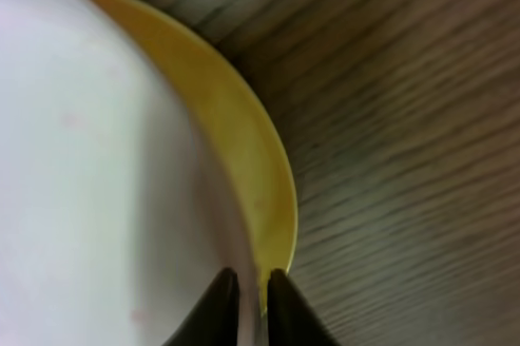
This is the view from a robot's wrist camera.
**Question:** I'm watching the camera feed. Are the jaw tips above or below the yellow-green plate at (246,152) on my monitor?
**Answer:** Below.

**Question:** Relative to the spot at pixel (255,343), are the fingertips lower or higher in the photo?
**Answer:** Higher.

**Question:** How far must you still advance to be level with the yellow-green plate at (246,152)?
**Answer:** 62 mm.

